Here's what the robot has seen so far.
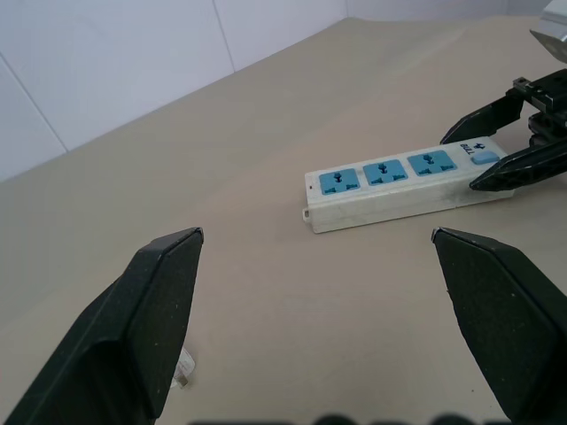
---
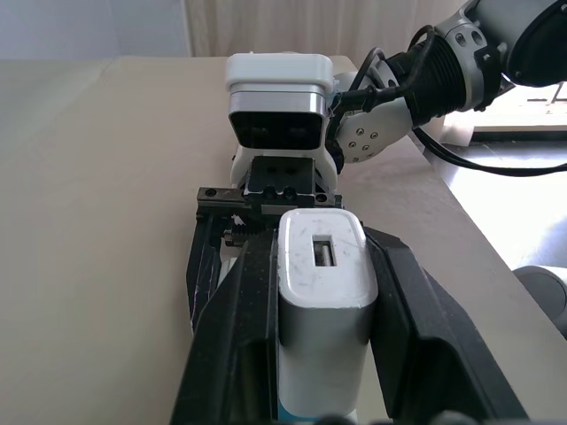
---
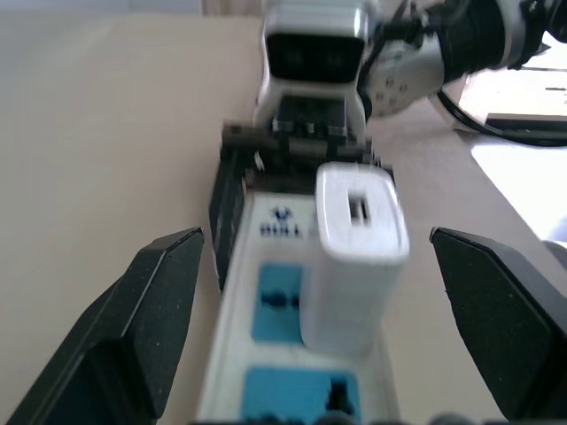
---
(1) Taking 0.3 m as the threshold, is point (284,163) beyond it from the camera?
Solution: no
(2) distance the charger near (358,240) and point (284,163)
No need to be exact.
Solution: A string stretched from the charger near (358,240) to point (284,163) would measure 0.10 m.
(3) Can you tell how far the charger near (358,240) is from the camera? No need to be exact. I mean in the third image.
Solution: The depth of the charger near (358,240) is 0.09 m.
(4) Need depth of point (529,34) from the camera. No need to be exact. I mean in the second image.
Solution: The camera sees point (529,34) at a depth of 0.21 m.
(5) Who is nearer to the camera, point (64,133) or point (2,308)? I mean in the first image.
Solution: Of point (64,133) and point (2,308), the lower depth value goes to point (2,308).
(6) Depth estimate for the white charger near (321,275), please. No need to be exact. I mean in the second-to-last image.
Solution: The estimated depth of the white charger near (321,275) from the camera is 0.08 m.
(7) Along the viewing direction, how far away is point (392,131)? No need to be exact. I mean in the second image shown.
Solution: The distance between the lens and point (392,131) is 0.25 m.
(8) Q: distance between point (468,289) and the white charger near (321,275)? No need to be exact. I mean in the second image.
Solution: In the real scene, point (468,289) and the white charger near (321,275) are separated by 0.17 m, point to point.
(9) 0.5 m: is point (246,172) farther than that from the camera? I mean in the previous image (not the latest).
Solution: no
